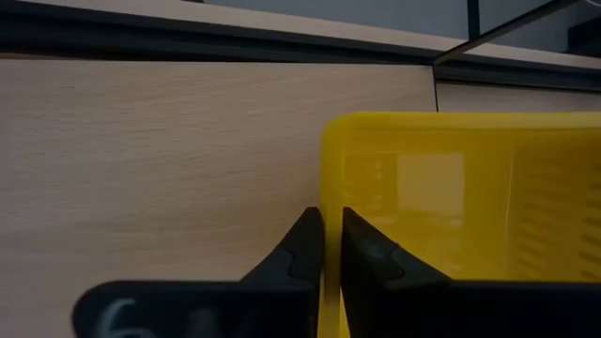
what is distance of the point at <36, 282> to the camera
0.126 m.
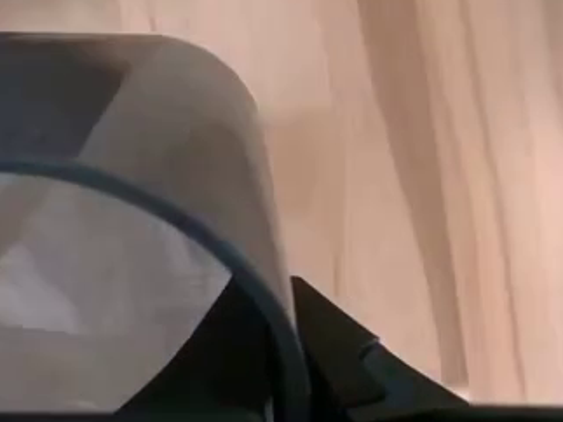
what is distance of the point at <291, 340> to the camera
0.079 m.
